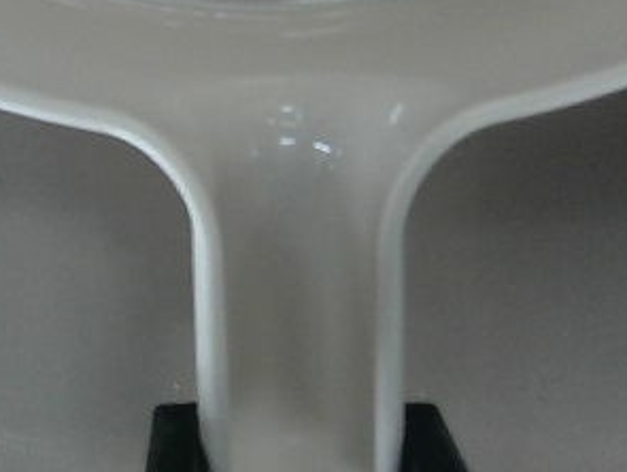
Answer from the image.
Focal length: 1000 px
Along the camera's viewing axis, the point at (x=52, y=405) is 22.9 cm out.
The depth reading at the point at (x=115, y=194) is 21.2 cm.
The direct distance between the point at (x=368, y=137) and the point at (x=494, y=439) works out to 11.0 cm.
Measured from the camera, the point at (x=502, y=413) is 23.6 cm away.
